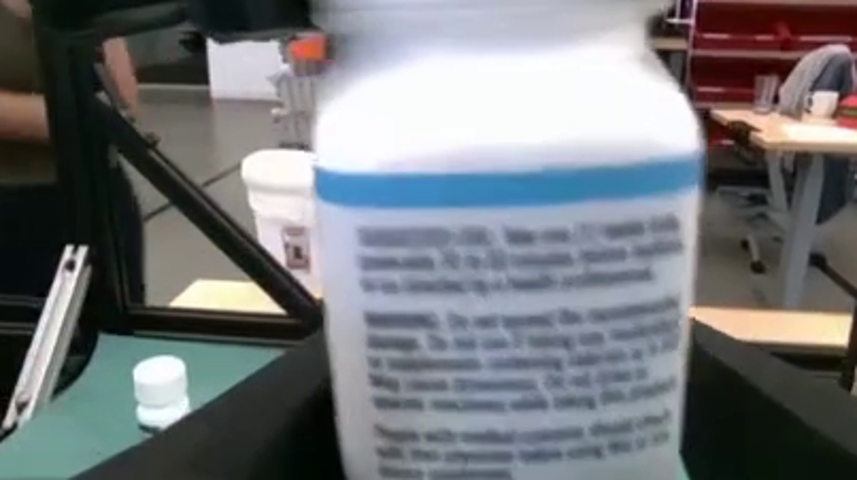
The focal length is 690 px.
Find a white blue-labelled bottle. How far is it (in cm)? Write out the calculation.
Position in the image: (509, 132)
Endpoints: (320, 229), (698, 209)
Apparent size = √((698 − 320)² + (229 − 209)²) = 379 px
Real size ≈ 3.5 cm
Distance = focal length × real size / apparent size = 690 × 3.5 / 379 = 6.4 cm
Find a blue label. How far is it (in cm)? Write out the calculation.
Position in the image: (660, 177)
Endpoints: (318, 191), (700, 178)
Apparent size = √((700 − 318)² + (191 − 178)²) = 382 px
Real size ≈ 3.5 cm
Distance = focal length × real size / apparent size = 690 × 3.5 / 382 = 6.3 cm
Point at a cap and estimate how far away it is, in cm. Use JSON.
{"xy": [158, 372], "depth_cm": 46.5}
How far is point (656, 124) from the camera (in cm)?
6.0
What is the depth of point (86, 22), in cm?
14.2
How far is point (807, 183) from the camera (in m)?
2.595
